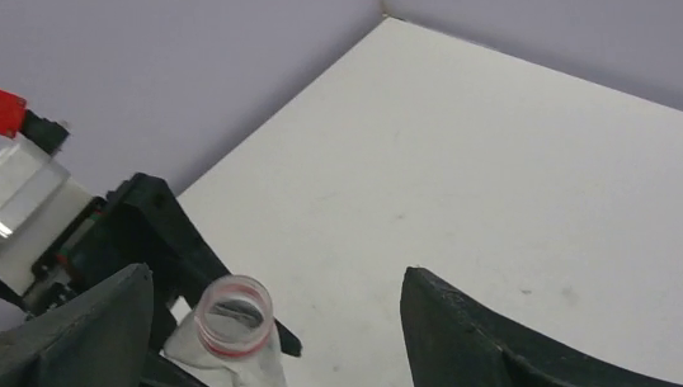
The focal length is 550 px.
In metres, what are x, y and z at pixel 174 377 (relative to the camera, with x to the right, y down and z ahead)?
(-0.080, 0.088, 0.255)

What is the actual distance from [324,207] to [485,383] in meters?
0.597

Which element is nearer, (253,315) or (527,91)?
(253,315)

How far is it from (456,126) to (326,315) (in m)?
0.296

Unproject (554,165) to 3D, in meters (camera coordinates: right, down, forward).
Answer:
(0.233, -0.031, 0.636)

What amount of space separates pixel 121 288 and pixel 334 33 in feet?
2.580

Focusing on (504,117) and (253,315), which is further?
(504,117)

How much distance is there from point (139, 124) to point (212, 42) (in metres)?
0.146

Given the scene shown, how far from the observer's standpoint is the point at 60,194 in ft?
0.782

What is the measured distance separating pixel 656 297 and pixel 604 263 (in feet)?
0.170

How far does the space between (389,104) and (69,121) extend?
416 millimetres

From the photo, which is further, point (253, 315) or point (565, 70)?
point (565, 70)

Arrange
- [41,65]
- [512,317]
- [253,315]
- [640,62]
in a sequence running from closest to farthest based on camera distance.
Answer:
1. [253,315]
2. [512,317]
3. [41,65]
4. [640,62]

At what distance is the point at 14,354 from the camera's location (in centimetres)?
7.9

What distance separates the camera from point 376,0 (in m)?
0.886

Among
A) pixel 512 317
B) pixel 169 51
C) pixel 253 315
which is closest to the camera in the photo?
pixel 253 315

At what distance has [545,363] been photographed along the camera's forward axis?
0.276 feet

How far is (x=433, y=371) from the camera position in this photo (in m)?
0.119

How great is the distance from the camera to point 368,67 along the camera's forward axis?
83.6 centimetres

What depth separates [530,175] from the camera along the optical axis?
2.084 feet

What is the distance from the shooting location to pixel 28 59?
57.2cm

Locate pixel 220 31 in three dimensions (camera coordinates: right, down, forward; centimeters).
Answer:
(-16.1, -21.5, 72.1)

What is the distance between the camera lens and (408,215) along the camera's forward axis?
0.645 metres
